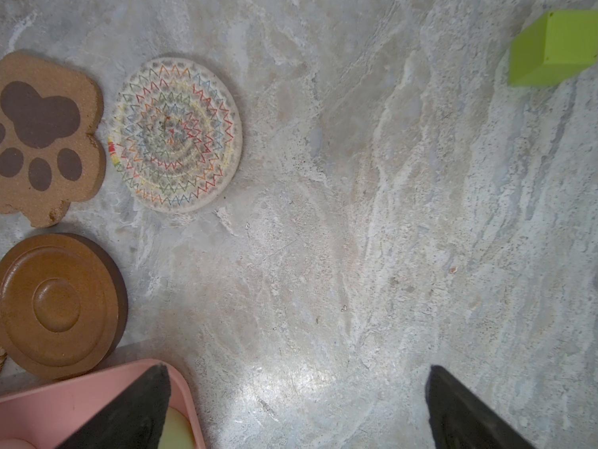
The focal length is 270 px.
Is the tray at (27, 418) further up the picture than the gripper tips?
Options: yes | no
no

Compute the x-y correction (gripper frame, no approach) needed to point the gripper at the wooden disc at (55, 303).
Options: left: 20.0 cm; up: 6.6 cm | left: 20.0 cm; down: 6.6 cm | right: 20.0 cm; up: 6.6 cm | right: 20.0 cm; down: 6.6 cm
left: 20.0 cm; down: 6.6 cm

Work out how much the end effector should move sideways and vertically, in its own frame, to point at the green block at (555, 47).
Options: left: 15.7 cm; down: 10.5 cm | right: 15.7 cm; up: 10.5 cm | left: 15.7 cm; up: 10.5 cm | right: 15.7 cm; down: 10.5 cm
right: 15.7 cm; up: 10.5 cm

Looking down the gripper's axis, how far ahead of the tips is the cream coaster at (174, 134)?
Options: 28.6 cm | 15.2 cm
15.2 cm

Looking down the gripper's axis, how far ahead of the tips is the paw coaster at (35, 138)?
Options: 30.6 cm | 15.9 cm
15.9 cm

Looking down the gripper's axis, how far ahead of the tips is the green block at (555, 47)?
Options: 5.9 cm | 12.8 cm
12.8 cm

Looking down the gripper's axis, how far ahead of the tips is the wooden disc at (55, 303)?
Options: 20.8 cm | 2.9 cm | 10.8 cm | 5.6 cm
10.8 cm

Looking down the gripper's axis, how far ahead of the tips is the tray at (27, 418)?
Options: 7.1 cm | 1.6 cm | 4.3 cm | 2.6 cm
7.1 cm

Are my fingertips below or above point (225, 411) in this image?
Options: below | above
above

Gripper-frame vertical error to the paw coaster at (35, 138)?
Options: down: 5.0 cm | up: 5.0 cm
up: 5.0 cm

